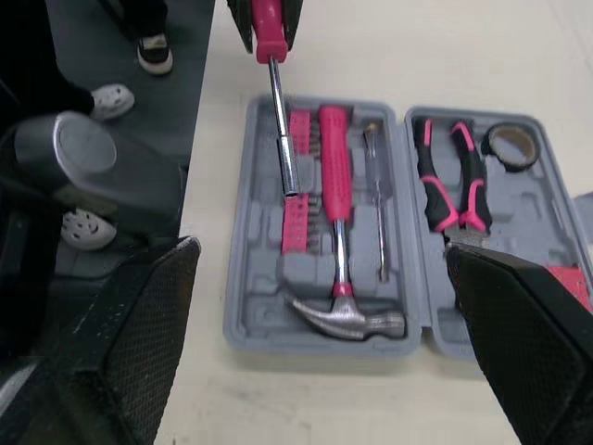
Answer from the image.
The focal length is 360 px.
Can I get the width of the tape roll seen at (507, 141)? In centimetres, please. That'd be about 4.3 cm.
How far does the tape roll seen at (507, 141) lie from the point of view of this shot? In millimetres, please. Estimated at 300 mm.
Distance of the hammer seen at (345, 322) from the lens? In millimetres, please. 224 mm, roughly.
